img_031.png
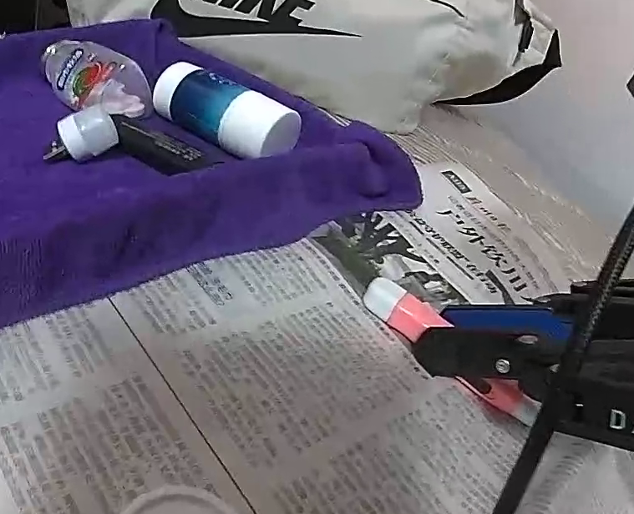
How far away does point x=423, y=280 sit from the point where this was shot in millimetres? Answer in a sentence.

As far as I can tell, point x=423, y=280 is 250 mm from the camera.

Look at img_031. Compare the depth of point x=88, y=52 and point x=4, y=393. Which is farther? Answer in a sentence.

Seen from the camera, of point x=88, y=52 and point x=4, y=393 the further one is point x=88, y=52.

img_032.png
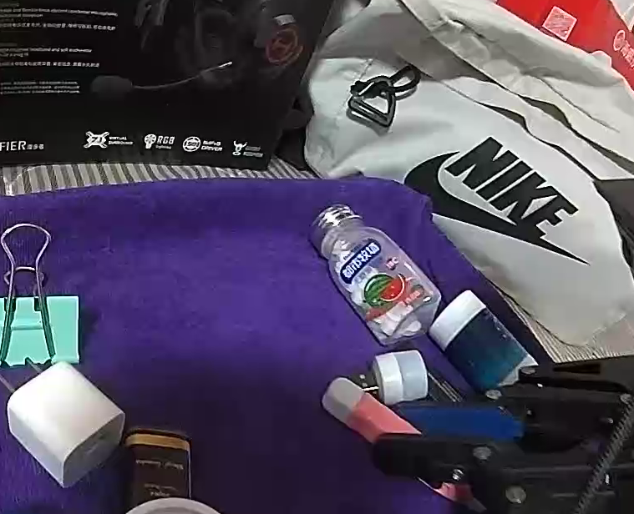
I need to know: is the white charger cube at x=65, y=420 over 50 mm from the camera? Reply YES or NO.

YES

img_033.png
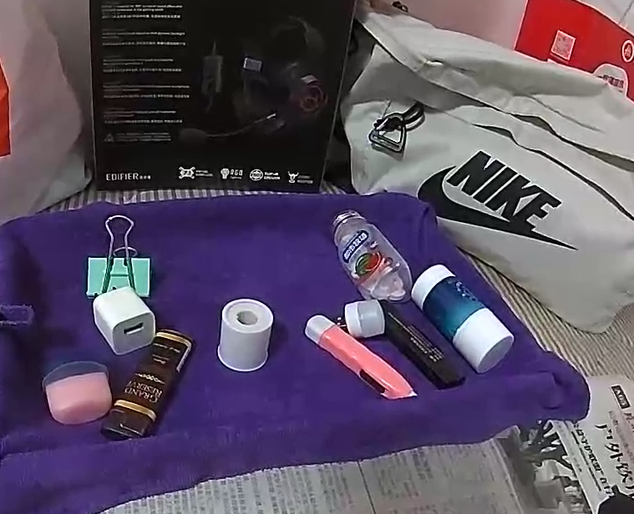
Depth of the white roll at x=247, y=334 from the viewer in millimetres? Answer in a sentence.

The camera sees the white roll at x=247, y=334 at a depth of 275 mm.

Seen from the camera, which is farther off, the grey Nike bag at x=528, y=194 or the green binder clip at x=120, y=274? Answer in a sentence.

Between the grey Nike bag at x=528, y=194 and the green binder clip at x=120, y=274, the greater distance from the camera belongs to the grey Nike bag.

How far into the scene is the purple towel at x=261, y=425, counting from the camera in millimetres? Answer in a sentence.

The estimated depth of the purple towel at x=261, y=425 from the camera is 222 mm.

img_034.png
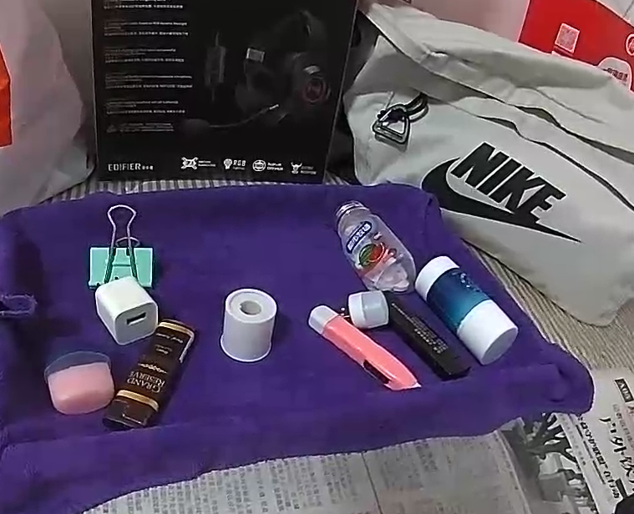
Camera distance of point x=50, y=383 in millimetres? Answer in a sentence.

Along the camera's viewing axis, point x=50, y=383 is 226 mm out.

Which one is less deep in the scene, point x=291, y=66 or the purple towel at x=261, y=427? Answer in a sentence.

Depth-wise, of point x=291, y=66 and the purple towel at x=261, y=427, the nearer is the purple towel at x=261, y=427.

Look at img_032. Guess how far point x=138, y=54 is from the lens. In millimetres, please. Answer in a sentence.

Seen from the camera, point x=138, y=54 lies at a depth of 269 mm.

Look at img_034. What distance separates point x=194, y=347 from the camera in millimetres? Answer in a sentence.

The camera depth at point x=194, y=347 is 287 mm.

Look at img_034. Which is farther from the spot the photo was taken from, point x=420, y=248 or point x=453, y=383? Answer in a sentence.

Out of point x=420, y=248 and point x=453, y=383, the one further from the camera is point x=420, y=248.

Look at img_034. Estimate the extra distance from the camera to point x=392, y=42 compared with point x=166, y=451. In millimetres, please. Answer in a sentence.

Relative to point x=166, y=451, point x=392, y=42 is further back by 211 mm.

